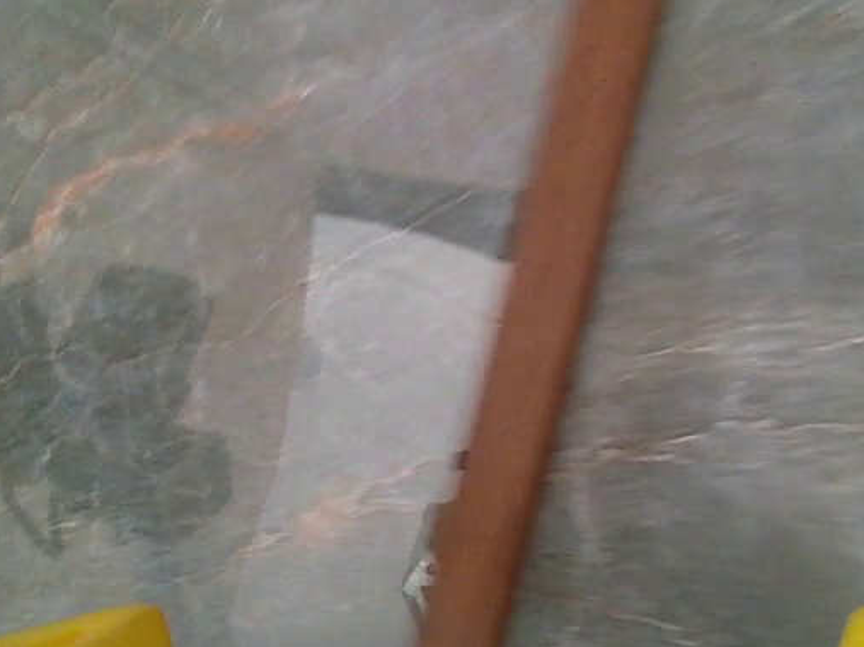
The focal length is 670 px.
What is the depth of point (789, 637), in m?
0.132
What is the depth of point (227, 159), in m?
0.166
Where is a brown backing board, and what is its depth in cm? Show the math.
Location: (563, 211)
Edges: (484, 385), (560, 403)
Size in the image = √((560 - 484)² + (403 - 385)²) = 78 px
Real size ≈ 1.7 cm
Distance = focal length × real size / size in the image = 670 × 1.7 / 78 = 14.6 cm
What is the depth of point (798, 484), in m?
0.133
